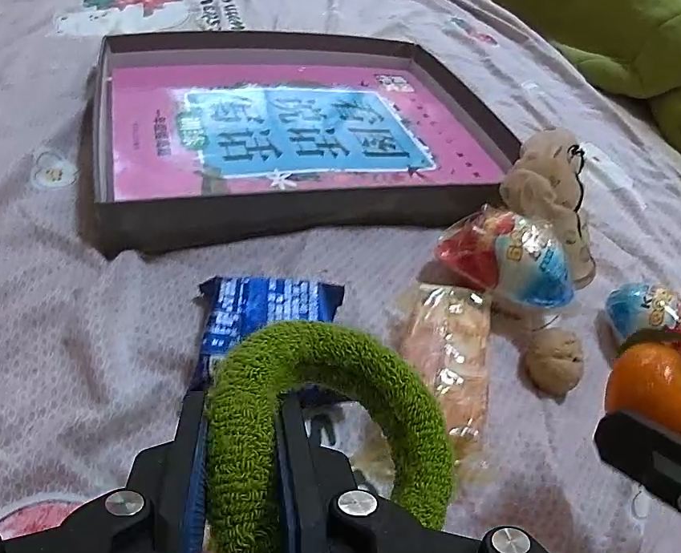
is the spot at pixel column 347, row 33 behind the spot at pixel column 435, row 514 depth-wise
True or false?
True
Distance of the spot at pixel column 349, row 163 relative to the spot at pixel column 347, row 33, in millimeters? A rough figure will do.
268
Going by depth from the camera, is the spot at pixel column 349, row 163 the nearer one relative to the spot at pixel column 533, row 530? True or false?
False
